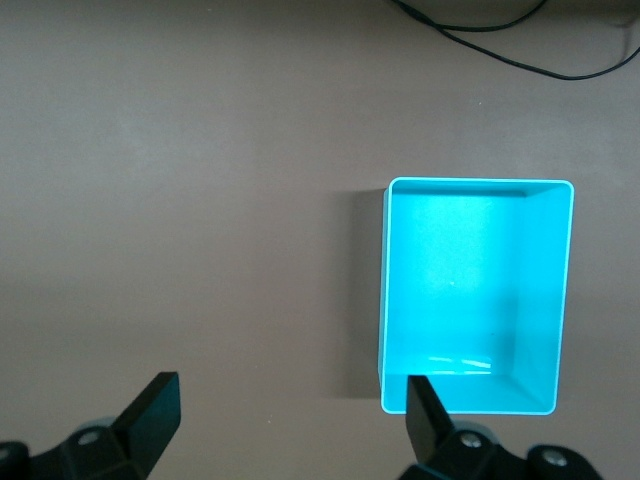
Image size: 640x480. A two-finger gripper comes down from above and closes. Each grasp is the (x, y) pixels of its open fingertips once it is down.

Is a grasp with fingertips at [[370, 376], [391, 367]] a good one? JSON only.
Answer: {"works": true}

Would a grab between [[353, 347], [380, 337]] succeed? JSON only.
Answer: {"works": false, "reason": "off_balance"}

